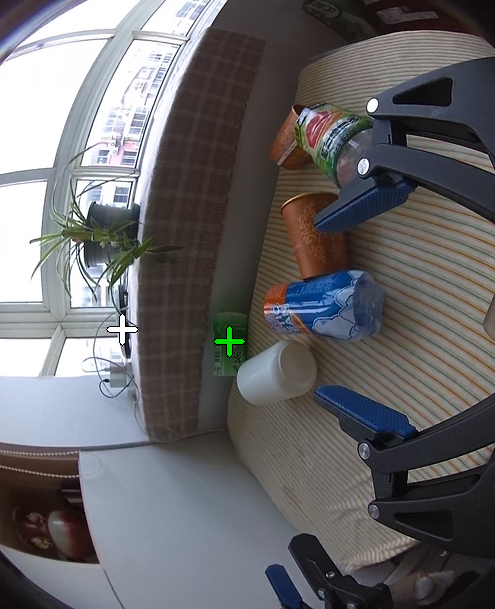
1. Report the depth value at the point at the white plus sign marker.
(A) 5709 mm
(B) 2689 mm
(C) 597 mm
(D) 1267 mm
C
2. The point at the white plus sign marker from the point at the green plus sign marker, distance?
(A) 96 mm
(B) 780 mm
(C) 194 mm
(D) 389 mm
D
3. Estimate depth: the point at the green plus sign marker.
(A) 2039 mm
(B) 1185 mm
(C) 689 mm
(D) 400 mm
D
